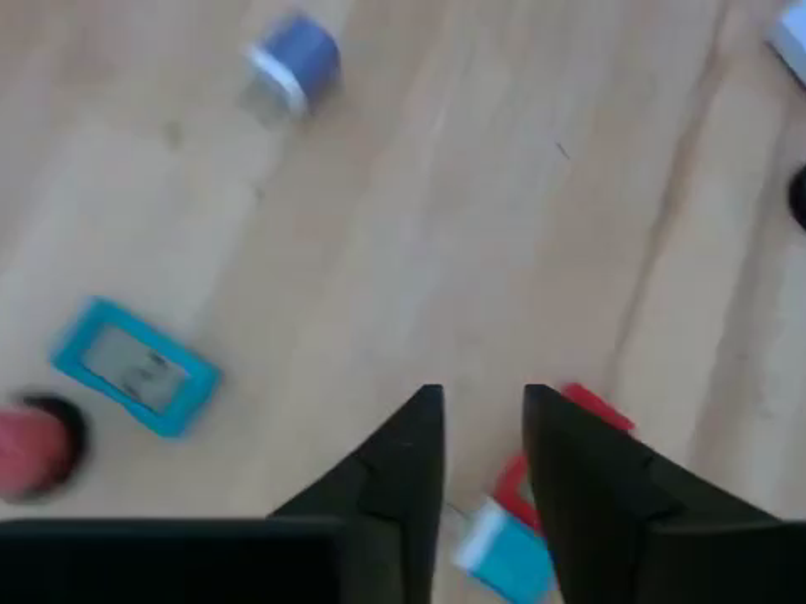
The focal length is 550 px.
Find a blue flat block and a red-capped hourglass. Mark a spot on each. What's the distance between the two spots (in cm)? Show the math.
Blue flat block: pixel (133, 364), depth ≈ 23.1 cm
Red-capped hourglass: pixel (14, 452), depth ≈ 20.6 cm
Offset in the image plane ≈ 4.5 cm
Depth offset = 23.1 - 20.6 = 2.5 cm
Total distance = √(offset in the image plane² + depth offset²) = √(4.5² + 2.5²) = 5.1 cm
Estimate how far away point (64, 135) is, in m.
0.26
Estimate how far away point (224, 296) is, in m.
0.25
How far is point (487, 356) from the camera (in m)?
0.25
